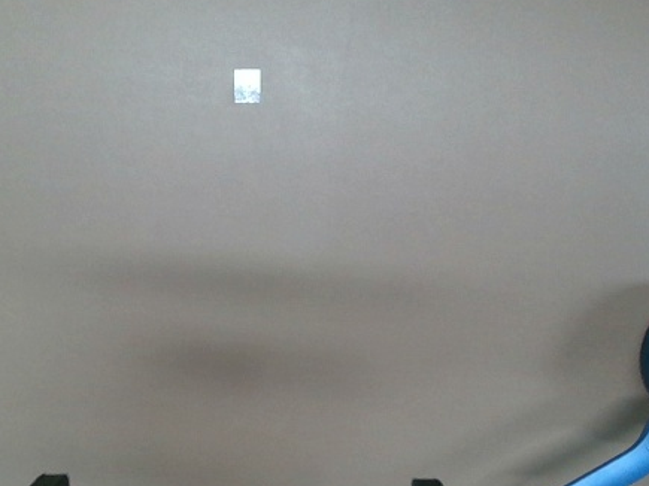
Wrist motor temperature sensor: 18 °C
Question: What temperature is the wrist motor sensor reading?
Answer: 18 °C

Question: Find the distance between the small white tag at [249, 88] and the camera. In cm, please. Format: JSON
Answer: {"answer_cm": 54.8}

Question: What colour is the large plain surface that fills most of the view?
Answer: The surface is a greyish beige.

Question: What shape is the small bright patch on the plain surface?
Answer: Roughly rectangular

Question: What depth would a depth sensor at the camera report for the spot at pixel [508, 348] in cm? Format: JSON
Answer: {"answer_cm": 61.4}

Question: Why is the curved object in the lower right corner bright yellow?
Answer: It isn't yellow; the curved object in the lower right corner is blue.

